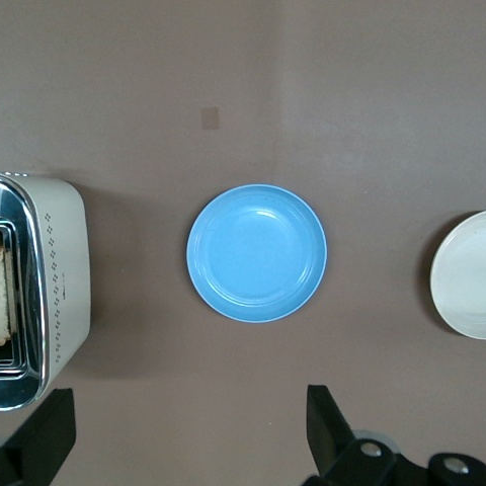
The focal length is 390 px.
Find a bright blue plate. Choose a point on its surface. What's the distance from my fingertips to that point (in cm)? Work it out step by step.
Where the fingertips would meet: at (193, 395), depth: about 16.4 cm
Bright blue plate: at (256, 242), depth: about 56.5 cm
Ahead = object depth - fingertip depth = 56.5 - 16.4 = 40.1 cm
Right of the fingertips: about 6.6 cm
Down from the fingertips: about -6.9 cm
Total distance = sqrt(ahead^2 + right^2 + down^2) = sqrt(40.1^2 + 6.6^2 + (-6.9)^2) = 41.2 cm
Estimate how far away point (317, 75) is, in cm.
54.1
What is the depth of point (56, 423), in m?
0.13
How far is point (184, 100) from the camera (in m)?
0.54
